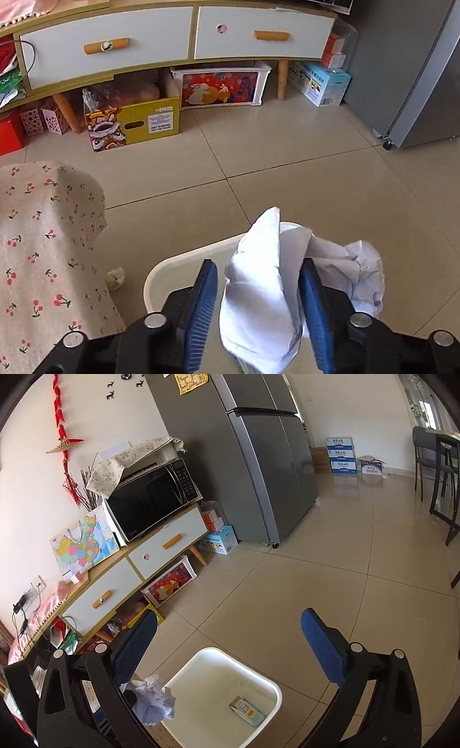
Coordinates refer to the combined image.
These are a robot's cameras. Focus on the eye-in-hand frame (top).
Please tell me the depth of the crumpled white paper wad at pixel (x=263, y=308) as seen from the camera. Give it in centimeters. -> 10 cm
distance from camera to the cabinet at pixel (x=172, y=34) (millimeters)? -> 681 mm
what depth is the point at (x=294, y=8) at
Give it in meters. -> 0.73 m
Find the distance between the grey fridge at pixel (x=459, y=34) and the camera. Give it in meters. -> 0.53 m
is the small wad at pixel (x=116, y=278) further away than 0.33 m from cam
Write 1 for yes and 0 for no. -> 1
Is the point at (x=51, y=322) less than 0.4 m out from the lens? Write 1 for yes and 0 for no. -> 1
